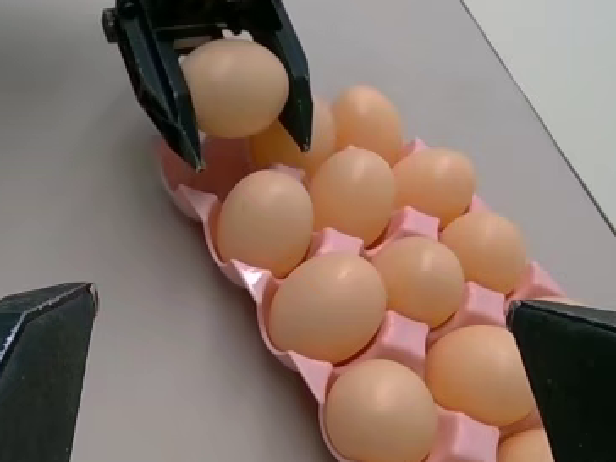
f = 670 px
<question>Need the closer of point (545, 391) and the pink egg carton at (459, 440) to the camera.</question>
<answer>Point (545, 391)</answer>
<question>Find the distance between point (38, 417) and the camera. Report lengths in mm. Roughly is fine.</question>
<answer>72mm</answer>
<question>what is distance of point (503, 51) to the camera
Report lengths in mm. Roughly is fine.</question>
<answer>509mm</answer>
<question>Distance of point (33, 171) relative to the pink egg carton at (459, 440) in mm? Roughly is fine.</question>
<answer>216mm</answer>
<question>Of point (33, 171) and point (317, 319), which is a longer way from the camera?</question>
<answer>Point (33, 171)</answer>
